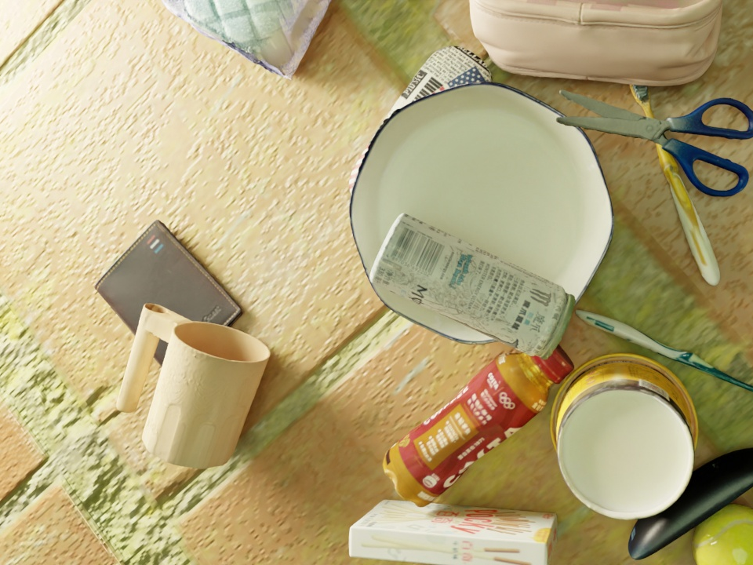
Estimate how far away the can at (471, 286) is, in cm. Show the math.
Opposite edges: (380, 247), (565, 330)
Real size: about 15.2 cm
Size in pixels = sqrt((565 - 380)^2 + (330 - 247)^2) = 203 px
Focal length: about 720 px
Depth = focal length * real size / size in pixels = 720 * 15.2 / 203 = 53.9 cm
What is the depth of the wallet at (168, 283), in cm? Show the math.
Opposite edges: (143, 232), (230, 325)
Real size: about 12.0 cm
Size in pixels = sqrt((230 - 143)^2 + (325 - 232)^2) = 127 px
Depth = focal length * real size / size in pixels = 720 * 12.0 / 127 = 68.0 cm
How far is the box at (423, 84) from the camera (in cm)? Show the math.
Opposite edges: (349, 181), (490, 72)
Real size: about 15.4 cm
Size in pixels = sqrt((490 - 349)^2 + (181 - 72)^2) = 178 px
Depth = focal length * real size / size in pixels = 720 * 15.4 / 178 = 62.3 cm
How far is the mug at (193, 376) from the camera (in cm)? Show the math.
Opposite edges: (214, 323), (171, 464)
Real size: about 13.0 cm
Size in pixels = sqrt((214 - 171)^2 + (464 - 323)^2) = 147 px
Depth = focal length * real size / size in pixels = 720 * 13.0 / 147 = 63.7 cm
